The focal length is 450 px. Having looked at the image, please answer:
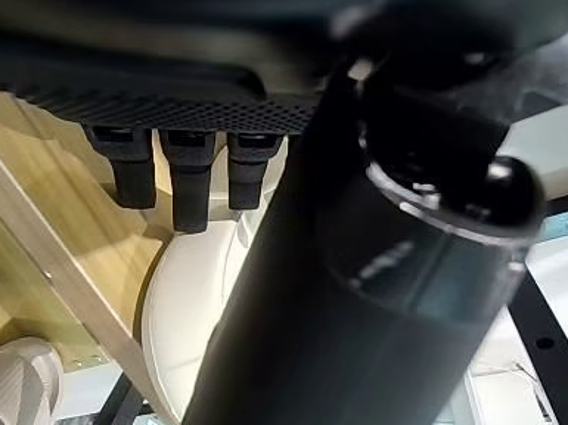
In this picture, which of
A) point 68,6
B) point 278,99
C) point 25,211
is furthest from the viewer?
point 25,211

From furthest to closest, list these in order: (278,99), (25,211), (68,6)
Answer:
(25,211), (278,99), (68,6)

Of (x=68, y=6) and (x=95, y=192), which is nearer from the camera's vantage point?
(x=68, y=6)

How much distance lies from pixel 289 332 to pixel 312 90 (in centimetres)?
3.5

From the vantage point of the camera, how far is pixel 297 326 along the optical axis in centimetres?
6.3

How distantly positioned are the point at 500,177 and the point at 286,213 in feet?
0.10

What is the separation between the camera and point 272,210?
6.9 cm

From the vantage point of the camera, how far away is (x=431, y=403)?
2.64 inches

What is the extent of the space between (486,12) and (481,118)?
0.044 ft

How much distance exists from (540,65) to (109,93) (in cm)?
6.0

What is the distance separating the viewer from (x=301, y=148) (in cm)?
6.6

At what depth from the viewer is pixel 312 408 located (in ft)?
0.22

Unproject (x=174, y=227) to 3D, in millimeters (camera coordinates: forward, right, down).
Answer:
(177, -44, 6)

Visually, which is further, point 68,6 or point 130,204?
point 130,204

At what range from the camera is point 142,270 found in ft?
0.58

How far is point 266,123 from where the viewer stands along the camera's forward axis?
84 mm

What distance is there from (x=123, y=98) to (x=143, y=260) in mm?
121

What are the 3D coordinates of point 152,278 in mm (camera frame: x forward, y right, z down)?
(177, -53, 27)

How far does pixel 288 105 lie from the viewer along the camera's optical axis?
0.07 metres

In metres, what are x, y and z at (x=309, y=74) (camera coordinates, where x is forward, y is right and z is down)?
(0.060, 0.003, -0.019)

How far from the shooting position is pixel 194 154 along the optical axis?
0.13 meters

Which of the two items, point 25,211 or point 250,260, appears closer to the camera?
point 250,260
